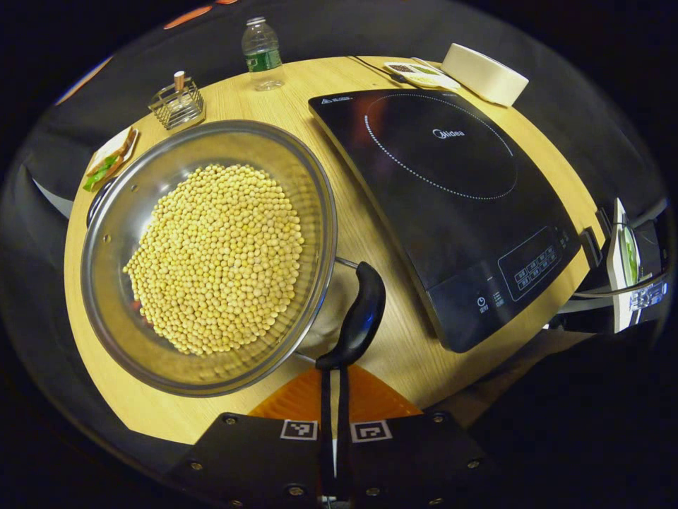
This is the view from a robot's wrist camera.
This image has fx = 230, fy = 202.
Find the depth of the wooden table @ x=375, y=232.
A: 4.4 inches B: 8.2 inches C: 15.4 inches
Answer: B
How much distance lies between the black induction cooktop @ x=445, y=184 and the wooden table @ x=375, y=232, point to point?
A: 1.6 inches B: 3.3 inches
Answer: B
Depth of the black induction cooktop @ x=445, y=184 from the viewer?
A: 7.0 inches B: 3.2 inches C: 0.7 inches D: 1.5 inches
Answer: A
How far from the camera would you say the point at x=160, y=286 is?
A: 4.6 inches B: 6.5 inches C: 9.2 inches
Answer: B
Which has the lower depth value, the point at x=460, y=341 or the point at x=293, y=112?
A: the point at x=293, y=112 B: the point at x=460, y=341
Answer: B
